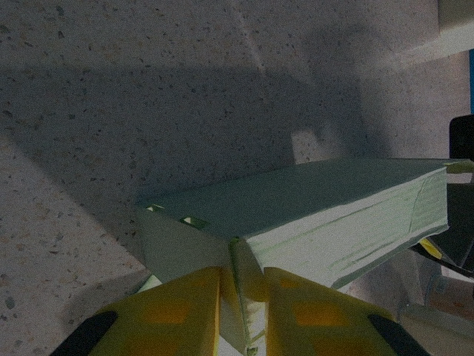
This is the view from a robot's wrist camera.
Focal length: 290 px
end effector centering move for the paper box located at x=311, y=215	Right by 2.6 cm and up by 1.2 cm
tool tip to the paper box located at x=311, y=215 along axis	2.2 cm
